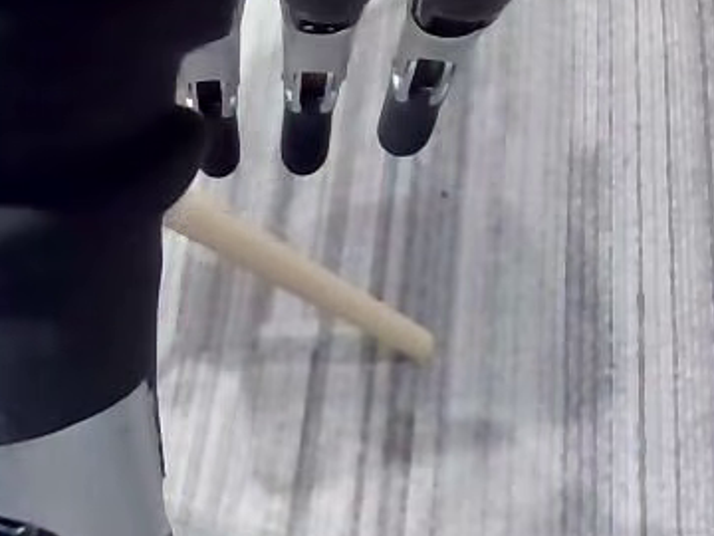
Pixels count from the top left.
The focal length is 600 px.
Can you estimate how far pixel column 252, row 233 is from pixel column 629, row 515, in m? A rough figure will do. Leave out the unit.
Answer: 0.24
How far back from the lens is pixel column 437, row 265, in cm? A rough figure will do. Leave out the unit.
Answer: 47
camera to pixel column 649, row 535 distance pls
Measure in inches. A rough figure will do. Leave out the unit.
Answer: 13
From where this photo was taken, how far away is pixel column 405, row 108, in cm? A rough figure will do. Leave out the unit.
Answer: 16
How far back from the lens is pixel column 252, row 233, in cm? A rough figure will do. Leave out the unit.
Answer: 32
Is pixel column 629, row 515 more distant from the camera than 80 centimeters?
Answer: No.
